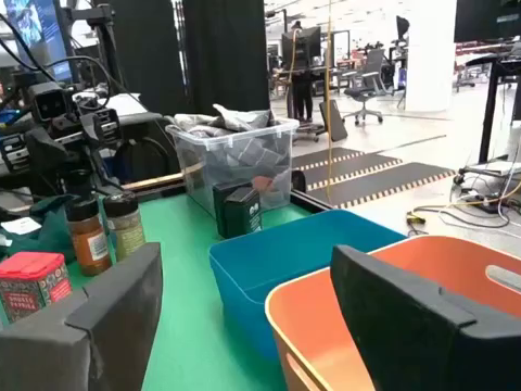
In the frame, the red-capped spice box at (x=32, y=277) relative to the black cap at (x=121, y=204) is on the left.
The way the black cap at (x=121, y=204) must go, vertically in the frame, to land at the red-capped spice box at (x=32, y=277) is down.
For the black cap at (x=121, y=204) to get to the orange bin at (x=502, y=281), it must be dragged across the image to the right.
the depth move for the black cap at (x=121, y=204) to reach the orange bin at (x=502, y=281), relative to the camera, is closer
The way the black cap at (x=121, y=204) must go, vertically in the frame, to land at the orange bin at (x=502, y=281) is down.
